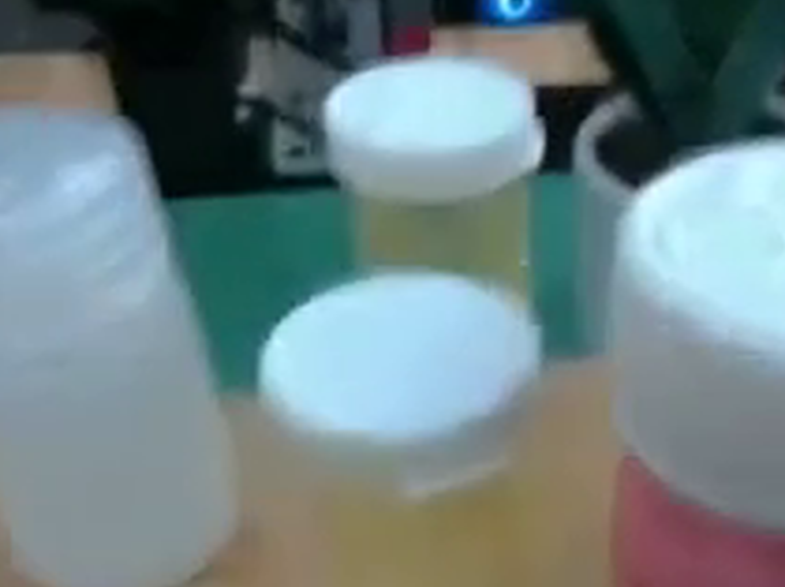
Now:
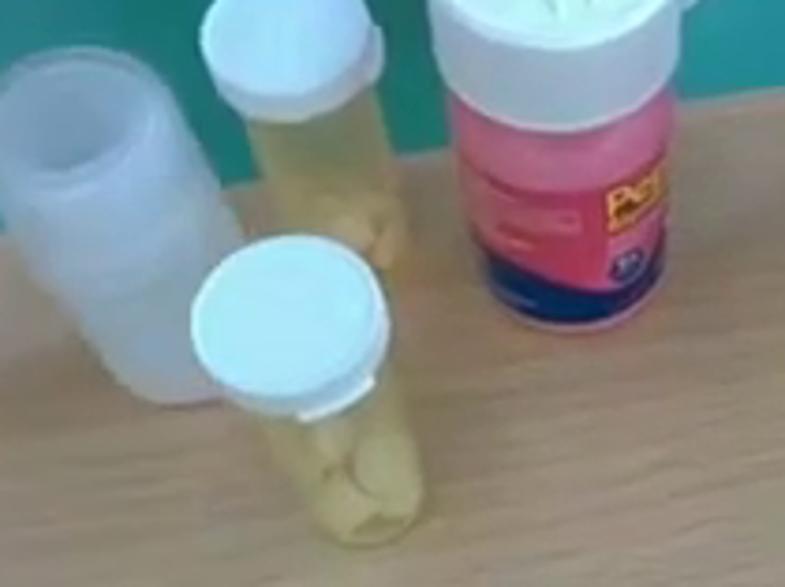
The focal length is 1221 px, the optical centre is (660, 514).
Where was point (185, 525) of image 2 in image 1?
out of view
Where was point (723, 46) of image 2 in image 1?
out of view
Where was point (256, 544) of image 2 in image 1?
out of view
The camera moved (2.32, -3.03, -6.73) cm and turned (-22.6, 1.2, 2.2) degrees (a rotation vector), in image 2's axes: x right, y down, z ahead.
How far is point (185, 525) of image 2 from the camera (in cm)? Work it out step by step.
Same point in image 1: out of view, so can't triangulate
Depth by eye ≈ 22.0 cm
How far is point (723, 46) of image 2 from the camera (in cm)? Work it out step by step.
Same point in image 1: out of view, so can't triangulate
Depth by eye ≈ 45.2 cm
